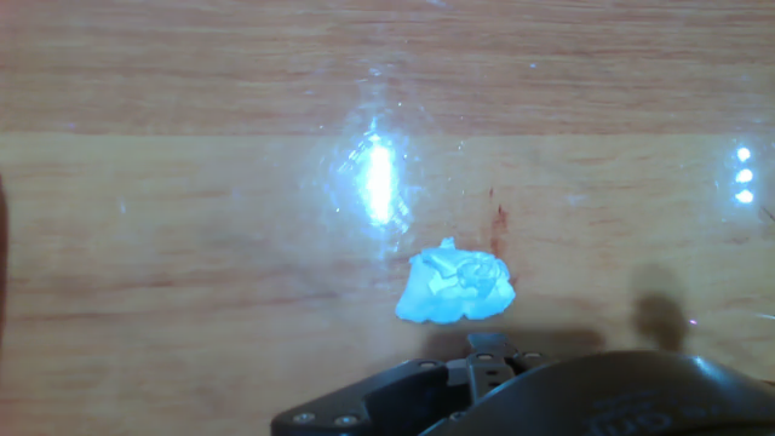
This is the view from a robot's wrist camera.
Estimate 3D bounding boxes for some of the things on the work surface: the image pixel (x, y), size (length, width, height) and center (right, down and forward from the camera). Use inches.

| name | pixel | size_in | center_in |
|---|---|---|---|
| crumpled light blue paper | [447, 284] | [2.2, 1.8, 0.8] | [1.5, 1.5, 11.6] |

